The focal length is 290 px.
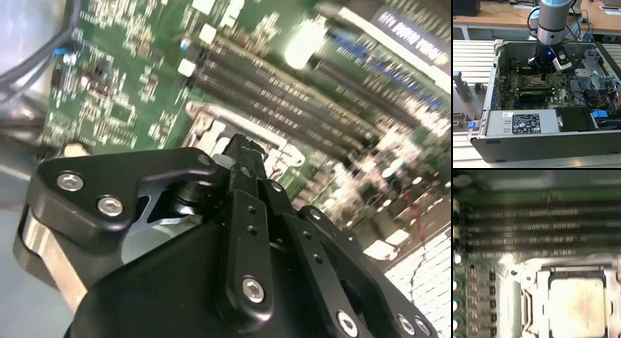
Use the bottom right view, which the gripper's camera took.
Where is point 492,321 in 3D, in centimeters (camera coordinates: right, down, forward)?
(-3.2, 5.0, 22.0)

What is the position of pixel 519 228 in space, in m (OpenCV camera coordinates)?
(-0.013, -0.019, 0.228)

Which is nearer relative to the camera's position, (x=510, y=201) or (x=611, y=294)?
(x=611, y=294)

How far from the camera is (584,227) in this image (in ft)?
0.72

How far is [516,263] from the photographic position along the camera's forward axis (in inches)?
8.91

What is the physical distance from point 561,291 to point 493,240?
6.5cm

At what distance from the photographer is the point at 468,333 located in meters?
0.23

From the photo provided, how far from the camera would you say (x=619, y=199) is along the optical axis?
21.7 centimetres

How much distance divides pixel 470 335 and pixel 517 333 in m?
0.04

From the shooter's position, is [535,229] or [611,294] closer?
[611,294]

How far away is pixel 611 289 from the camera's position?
205mm

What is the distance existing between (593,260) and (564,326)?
0.05 meters

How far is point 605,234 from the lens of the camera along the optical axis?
0.709 ft

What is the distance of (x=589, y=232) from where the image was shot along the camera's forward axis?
21.9 cm

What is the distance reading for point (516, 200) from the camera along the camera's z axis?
0.23 meters

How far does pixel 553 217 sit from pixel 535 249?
28 millimetres

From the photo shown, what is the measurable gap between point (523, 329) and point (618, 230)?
10.1 cm

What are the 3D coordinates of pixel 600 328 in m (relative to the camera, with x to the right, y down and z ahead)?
(0.045, 0.054, 0.203)

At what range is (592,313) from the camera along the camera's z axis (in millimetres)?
205

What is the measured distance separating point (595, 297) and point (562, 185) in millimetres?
87

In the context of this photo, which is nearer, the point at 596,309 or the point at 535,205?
the point at 596,309
